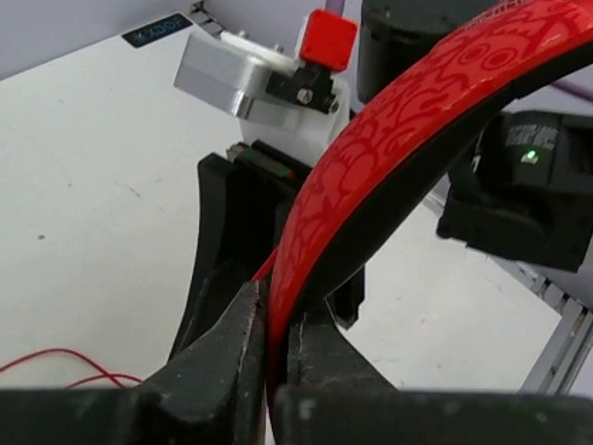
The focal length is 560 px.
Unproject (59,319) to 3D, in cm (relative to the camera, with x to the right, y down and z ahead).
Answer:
(-22.7, 9.3, 53.5)

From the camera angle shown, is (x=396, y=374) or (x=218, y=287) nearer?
(x=218, y=287)

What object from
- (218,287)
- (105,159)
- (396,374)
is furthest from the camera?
(105,159)

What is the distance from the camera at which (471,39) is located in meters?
0.099

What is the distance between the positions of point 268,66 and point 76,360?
408 mm

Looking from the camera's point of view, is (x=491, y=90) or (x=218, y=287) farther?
(x=218, y=287)

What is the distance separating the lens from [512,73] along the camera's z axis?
0.294 ft

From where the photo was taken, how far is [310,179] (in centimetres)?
11.2

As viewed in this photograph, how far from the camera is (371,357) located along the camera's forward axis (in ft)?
1.943

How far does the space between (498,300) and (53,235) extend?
1.700 feet

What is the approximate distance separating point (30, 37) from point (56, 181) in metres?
0.199

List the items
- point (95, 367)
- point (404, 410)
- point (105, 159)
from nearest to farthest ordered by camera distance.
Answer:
point (404, 410) → point (95, 367) → point (105, 159)

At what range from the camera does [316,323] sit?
0.111m

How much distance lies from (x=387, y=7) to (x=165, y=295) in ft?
1.334

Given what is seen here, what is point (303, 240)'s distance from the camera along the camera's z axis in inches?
4.08

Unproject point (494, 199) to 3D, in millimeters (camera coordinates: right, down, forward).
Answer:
(100, -11, 281)

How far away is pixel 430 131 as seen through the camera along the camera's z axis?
9.3 cm

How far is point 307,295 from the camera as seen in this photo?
0.107 m

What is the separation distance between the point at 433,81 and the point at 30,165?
62.0 cm

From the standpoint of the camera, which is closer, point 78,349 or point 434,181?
point 434,181

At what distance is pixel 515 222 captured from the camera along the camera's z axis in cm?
27.6

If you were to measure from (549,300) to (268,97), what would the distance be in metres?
0.613

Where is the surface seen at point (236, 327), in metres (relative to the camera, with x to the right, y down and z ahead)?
(-0.012, 0.021, 0.109)
